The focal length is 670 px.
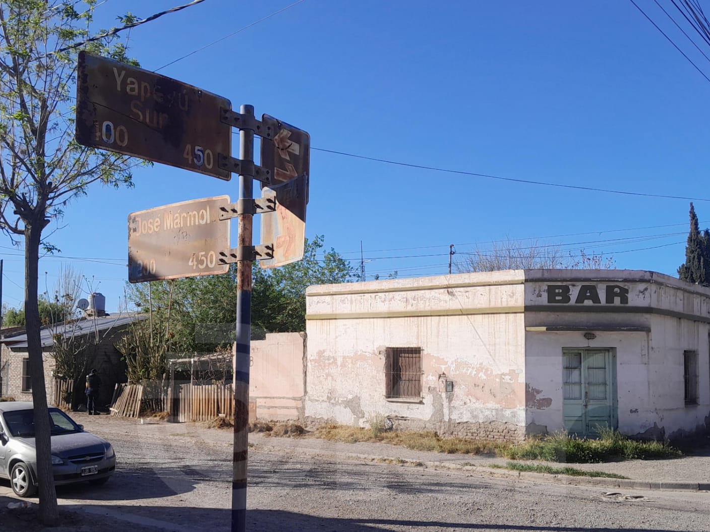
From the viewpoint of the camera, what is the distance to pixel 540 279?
15503 millimetres

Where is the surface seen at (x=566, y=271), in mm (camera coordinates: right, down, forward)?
(4897, 117, 15508)

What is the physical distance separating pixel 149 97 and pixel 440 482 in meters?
8.89

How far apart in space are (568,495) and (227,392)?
11906 mm

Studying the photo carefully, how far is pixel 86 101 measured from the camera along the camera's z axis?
4.41 m

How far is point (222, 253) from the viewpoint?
5.00m

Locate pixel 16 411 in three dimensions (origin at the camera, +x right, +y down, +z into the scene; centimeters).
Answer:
(-568, 244, 1132)

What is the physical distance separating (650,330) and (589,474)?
4741mm

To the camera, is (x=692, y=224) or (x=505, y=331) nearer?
(x=505, y=331)

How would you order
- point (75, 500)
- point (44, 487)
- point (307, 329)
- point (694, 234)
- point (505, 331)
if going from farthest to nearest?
point (694, 234) > point (307, 329) > point (505, 331) > point (75, 500) > point (44, 487)

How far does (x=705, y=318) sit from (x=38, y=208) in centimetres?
1694

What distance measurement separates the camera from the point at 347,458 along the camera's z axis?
47.5ft

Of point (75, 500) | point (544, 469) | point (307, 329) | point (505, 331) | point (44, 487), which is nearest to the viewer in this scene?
point (44, 487)

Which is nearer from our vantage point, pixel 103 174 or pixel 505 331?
pixel 103 174

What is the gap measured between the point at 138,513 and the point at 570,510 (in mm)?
5941

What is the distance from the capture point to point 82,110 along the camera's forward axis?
4.38 meters

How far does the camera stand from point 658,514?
9.26 m

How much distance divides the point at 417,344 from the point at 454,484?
19.5 ft

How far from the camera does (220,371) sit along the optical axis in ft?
74.3

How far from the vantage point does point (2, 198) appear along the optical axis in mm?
8545

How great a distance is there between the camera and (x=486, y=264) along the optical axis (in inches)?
1257

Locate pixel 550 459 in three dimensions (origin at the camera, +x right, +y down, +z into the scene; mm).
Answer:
(3979, 3934, 13637)

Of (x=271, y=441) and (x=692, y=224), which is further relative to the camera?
(x=692, y=224)
